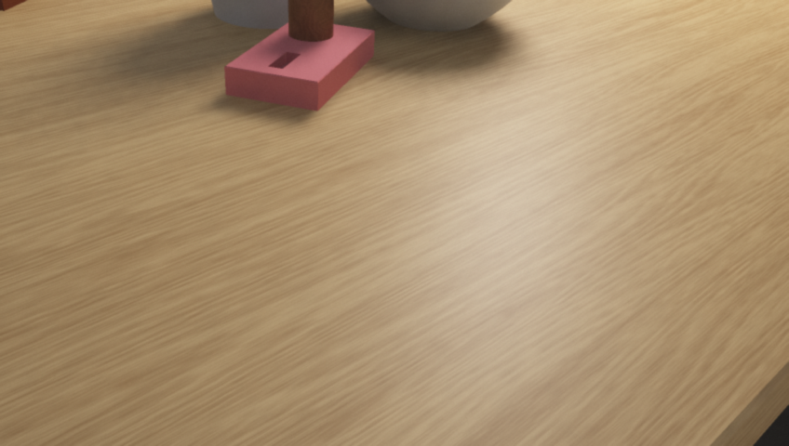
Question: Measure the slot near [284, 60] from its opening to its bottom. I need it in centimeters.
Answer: 0.6 centimetres

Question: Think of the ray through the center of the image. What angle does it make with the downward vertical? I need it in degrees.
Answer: 59 deg

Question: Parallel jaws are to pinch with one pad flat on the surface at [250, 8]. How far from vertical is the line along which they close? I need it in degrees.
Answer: 79 deg

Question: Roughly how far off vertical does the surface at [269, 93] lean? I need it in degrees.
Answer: 0 deg

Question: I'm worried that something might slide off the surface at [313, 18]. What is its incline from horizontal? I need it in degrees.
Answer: 90 deg

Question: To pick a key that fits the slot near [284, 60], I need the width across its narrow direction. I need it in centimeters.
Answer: 0.8 centimetres

